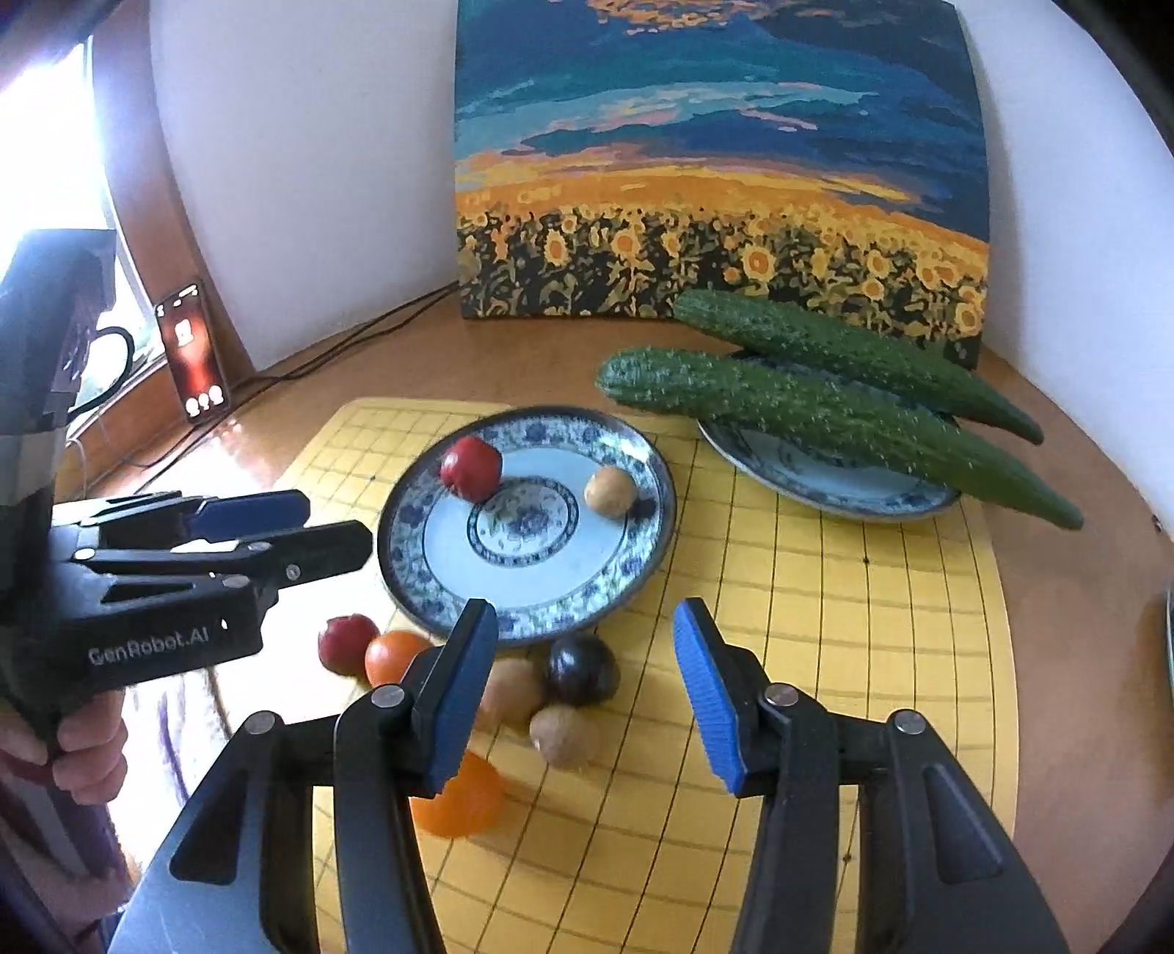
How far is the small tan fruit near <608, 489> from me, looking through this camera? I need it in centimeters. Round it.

Around 20 centimeters.

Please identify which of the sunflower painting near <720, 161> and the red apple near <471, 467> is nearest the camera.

The red apple is in front.

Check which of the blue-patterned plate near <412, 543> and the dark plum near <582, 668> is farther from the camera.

The blue-patterned plate is further away.

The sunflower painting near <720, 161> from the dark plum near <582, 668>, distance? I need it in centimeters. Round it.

Looks like 37 centimeters.

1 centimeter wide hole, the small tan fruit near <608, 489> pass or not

nope

